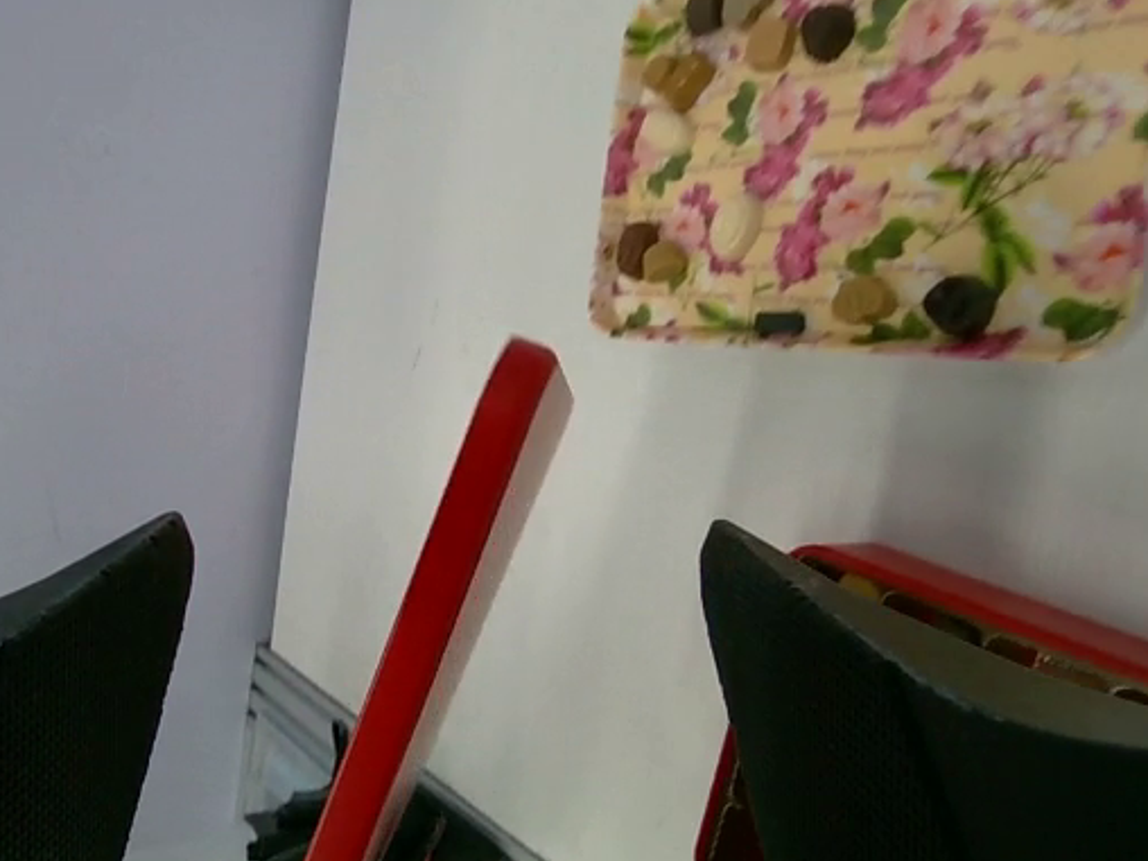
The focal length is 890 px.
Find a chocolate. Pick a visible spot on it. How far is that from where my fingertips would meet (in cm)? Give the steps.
Where the fingertips would meet: at (443, 540), depth ≈ 14.9 cm
Chocolate: at (830, 25), depth ≈ 45.2 cm
Ahead = object depth - fingertip depth = 45.2 - 14.9 = 30.3 cm
Right of the fingertips ≈ 19.4 cm
Down from the fingertips ≈ -22.7 cm
Total distance = sqrt(ahead^2 + right^2 + down^2) = sqrt(30.3^2 + 19.4^2 + (-22.7)^2) = 42.5 cm
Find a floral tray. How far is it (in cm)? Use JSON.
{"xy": [977, 145], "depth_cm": 39.8}
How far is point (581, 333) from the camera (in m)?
0.595
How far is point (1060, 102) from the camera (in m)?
0.373
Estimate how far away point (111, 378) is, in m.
0.818
